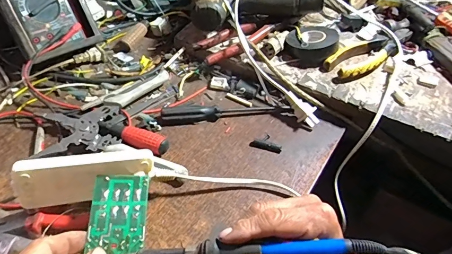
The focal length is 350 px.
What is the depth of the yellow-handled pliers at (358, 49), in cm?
51.0
